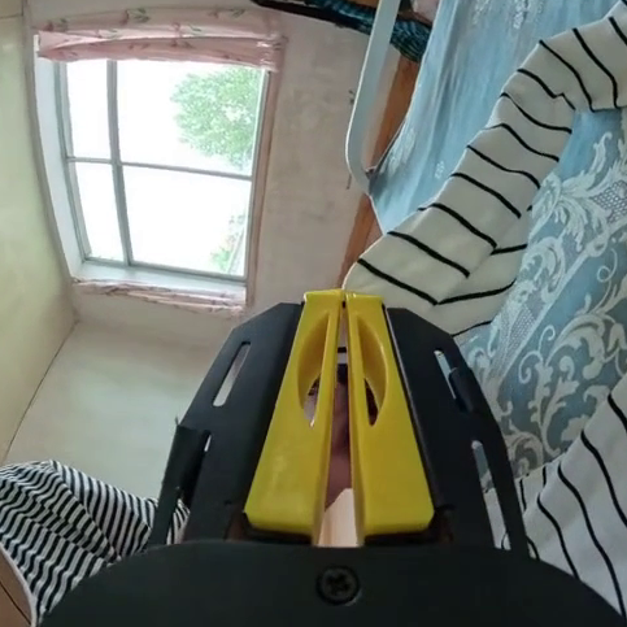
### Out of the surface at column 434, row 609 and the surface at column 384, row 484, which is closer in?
Going with the surface at column 434, row 609.

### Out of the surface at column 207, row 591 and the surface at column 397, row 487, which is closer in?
Going with the surface at column 207, row 591.

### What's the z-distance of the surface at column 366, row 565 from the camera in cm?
4.7 cm from the camera.

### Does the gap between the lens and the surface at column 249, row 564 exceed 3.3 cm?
yes

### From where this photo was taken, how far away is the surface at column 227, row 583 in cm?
I'd estimate 4.5 cm.

